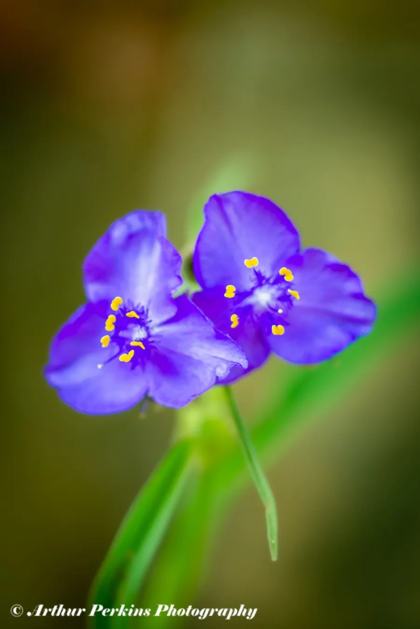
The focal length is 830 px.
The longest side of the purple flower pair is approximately 5 cm.
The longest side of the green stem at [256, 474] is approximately 3 cm.
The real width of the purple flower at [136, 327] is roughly 3 cm.
